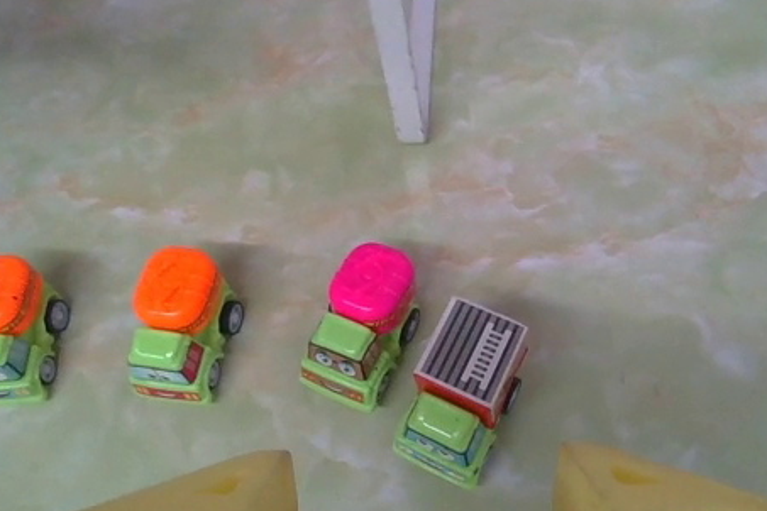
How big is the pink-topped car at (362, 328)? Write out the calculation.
Real size ≈ 5.4 cm
Opposite edges: (329, 395), (400, 252)
Apparent size = sqrt((400 - 329)^2 + (395 - 252)^2) = 160 px
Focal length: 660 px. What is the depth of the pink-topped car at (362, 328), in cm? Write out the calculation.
Depth = focal length * real size / apparent size = 660 * 5.4 / 160 = 22.3 cm
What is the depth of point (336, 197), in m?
0.281
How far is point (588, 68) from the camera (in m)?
0.303
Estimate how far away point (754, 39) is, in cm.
30.2
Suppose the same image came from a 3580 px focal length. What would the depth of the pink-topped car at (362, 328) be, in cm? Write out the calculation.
Depth = focal length * real size / apparent size = 3580 * 5.4 / 160 = 120.8 cm
